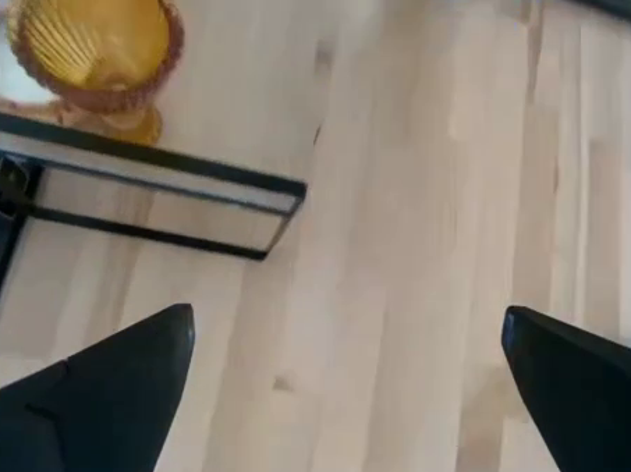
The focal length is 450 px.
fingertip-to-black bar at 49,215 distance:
368 millimeters.
